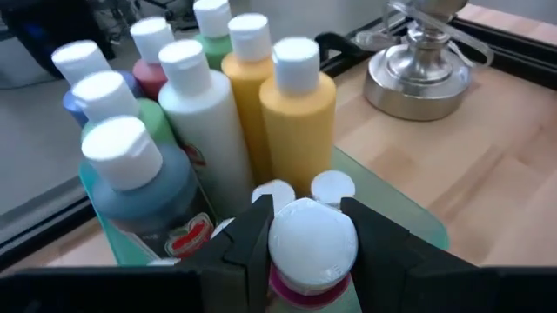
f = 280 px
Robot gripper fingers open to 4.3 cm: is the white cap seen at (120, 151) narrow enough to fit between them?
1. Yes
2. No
1
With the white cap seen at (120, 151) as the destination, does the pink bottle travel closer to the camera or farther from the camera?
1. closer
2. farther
1
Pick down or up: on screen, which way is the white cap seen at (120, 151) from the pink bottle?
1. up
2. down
2
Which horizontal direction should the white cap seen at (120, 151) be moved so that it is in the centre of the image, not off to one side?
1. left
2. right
2
